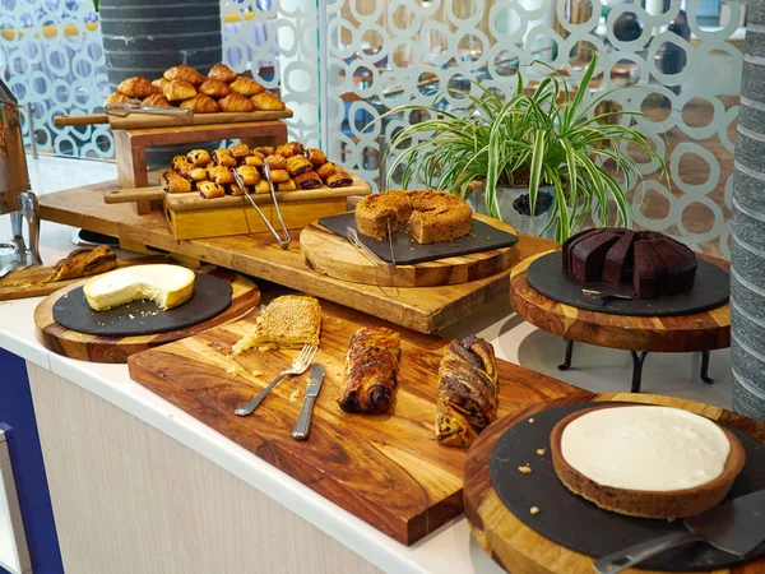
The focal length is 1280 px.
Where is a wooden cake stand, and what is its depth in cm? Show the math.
Pixel: (622, 325)
Edge pixels: (513, 308), (729, 343)
Apparent size = sqrt((729 - 513)**2 + (343 - 308)**2) = 219 px
Actual size ~ 35.4 cm
Distance = focal length * actual size / apparent size = 1280 * 35.4 / 219 = 206.9 cm
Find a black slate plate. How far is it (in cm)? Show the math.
Pixel: (659, 306)
Edge pixels: (529, 283), (728, 296)
Apparent size = sqrt((728 - 529)**2 + (296 - 283)**2) = 199 px
Actual size ~ 33.7 cm
Distance = focal length * actual size / apparent size = 1280 * 33.7 / 199 = 216.8 cm
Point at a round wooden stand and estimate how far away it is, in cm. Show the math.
Pixel: (134, 345)
Edge pixels: (42, 342), (259, 301)
Apparent size = sqrt((259 - 42)**2 + (342 - 301)**2) = 221 px
Actual size ~ 39.7 cm
Distance = focal length * actual size / apparent size = 1280 * 39.7 / 221 = 229.9 cm
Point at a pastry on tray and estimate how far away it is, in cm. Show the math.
Pixel: (645, 461)
Edge pixels: (551, 448), (740, 471)
Apparent size = sqrt((740 - 551)**2 + (471 - 448)**2) = 190 px
Actual size ~ 25.4 cm
Distance = focal length * actual size / apparent size = 1280 * 25.4 / 190 = 171.1 cm
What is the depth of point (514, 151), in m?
2.949
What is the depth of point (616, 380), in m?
2.261
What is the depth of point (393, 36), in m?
3.765
